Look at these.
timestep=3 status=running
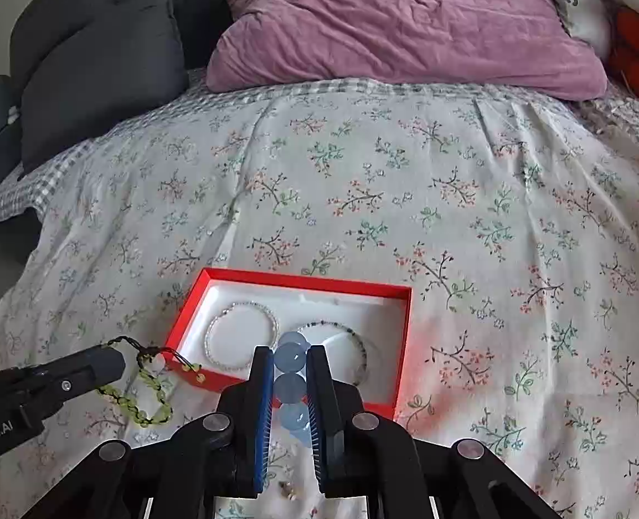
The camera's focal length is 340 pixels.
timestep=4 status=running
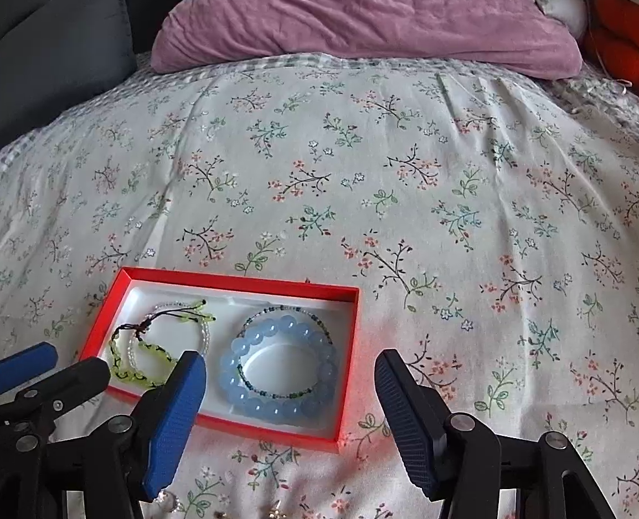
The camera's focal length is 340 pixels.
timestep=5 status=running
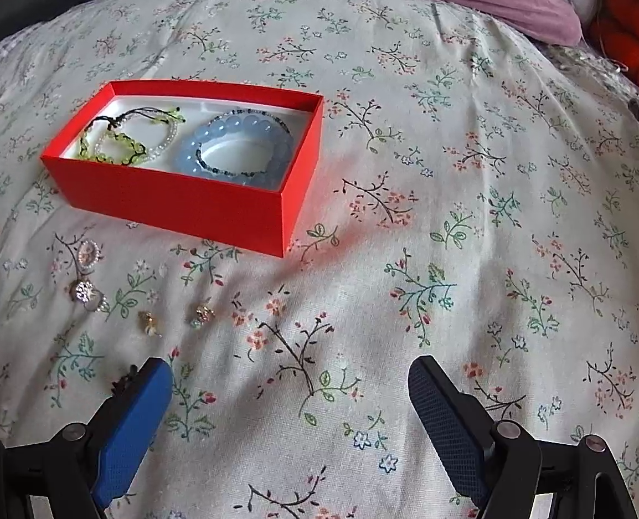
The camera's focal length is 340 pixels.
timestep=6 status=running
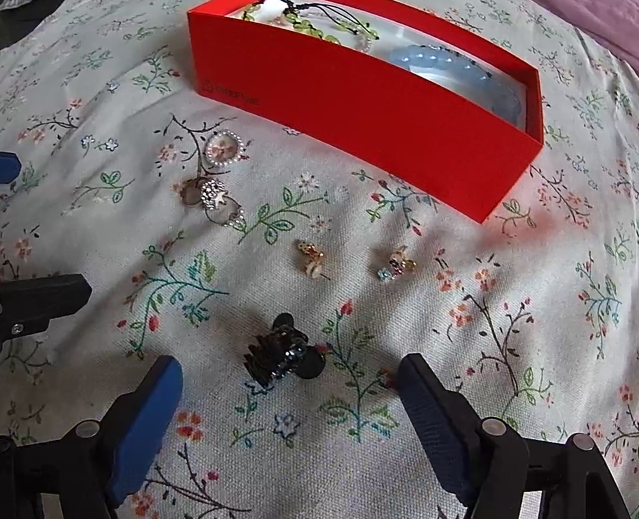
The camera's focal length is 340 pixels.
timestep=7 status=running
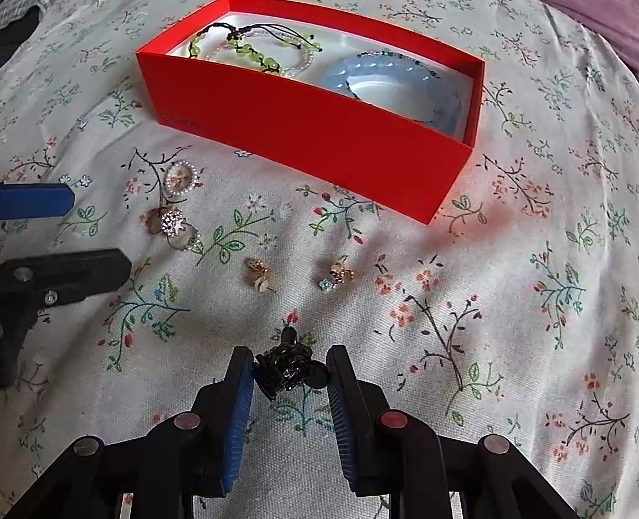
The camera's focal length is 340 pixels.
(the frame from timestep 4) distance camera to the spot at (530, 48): 16.6 inches
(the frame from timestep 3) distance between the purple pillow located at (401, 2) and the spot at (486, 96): 9.6 inches
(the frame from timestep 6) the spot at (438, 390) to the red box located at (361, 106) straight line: 4.6 inches
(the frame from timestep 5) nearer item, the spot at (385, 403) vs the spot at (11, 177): the spot at (385, 403)
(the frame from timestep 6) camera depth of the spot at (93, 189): 5.5 inches
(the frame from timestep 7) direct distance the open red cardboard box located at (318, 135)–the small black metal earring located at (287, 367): 4.0 inches
